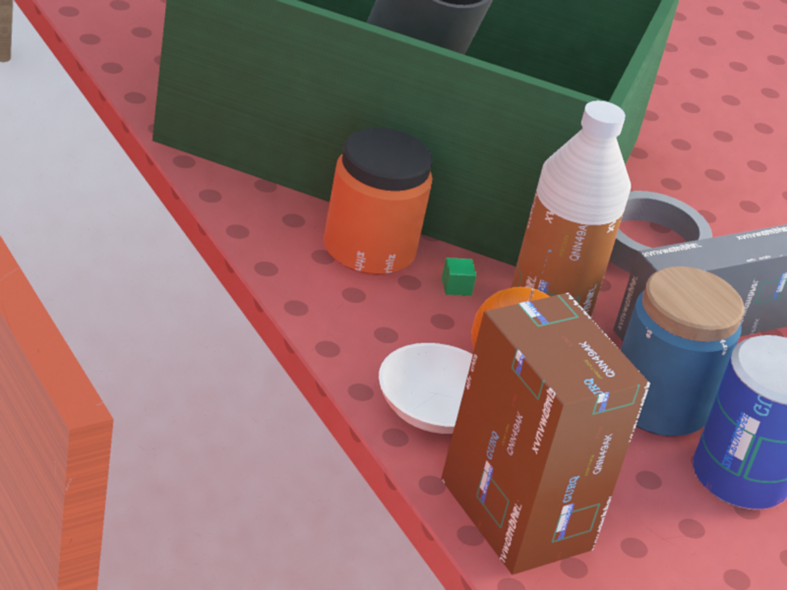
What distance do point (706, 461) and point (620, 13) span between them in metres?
0.488

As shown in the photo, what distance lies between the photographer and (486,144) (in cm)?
141.2

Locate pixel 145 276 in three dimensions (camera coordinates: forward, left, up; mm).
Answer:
(2473, 348, 26)

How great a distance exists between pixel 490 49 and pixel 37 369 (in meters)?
0.954

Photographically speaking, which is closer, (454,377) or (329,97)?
(454,377)

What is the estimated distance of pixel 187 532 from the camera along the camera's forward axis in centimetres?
210.2

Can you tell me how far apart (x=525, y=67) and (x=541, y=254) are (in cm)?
34.7

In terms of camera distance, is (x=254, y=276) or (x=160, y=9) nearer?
(x=254, y=276)

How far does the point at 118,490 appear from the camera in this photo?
2138 millimetres

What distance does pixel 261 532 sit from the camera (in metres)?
2.122

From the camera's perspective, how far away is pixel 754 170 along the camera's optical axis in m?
1.653

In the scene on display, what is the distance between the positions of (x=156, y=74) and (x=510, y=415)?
24.10 inches

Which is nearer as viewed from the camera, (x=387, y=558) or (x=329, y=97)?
(x=329, y=97)

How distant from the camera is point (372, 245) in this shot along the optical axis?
140.0cm

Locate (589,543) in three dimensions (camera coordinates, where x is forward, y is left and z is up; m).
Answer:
(1.210, -0.135, -0.170)

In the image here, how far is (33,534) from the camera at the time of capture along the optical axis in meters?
0.816

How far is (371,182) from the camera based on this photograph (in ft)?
4.492
